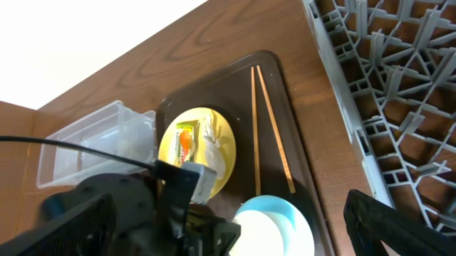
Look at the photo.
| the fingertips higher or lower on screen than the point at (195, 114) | lower |
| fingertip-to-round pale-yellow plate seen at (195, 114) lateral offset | left by 0.065 m |
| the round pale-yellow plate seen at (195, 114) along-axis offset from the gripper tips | 0.371 m |
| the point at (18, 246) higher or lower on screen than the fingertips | lower |
